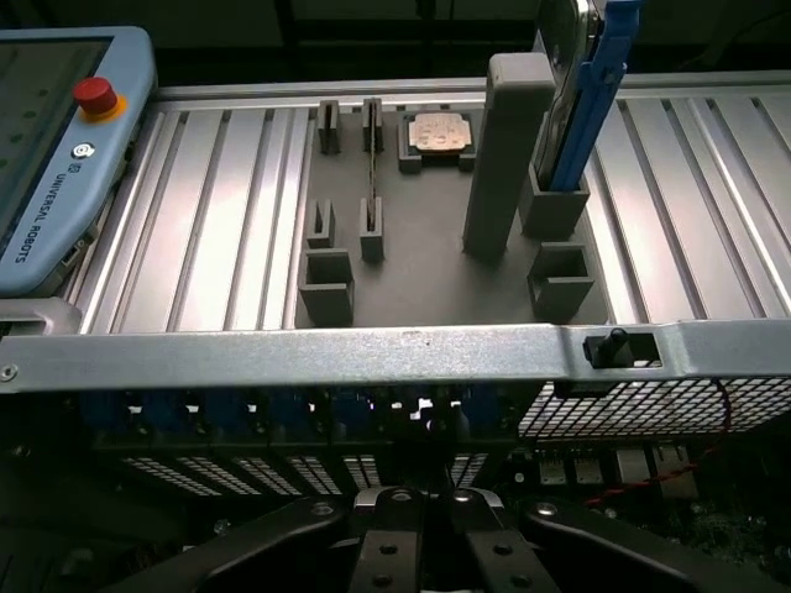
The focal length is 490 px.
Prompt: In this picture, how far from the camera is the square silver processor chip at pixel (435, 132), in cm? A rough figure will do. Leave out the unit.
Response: 40

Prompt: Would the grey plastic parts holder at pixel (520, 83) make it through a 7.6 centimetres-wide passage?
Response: yep

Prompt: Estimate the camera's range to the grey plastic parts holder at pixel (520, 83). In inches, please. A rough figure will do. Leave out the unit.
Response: 9

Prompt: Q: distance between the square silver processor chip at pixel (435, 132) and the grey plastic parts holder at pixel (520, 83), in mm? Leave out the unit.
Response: 174

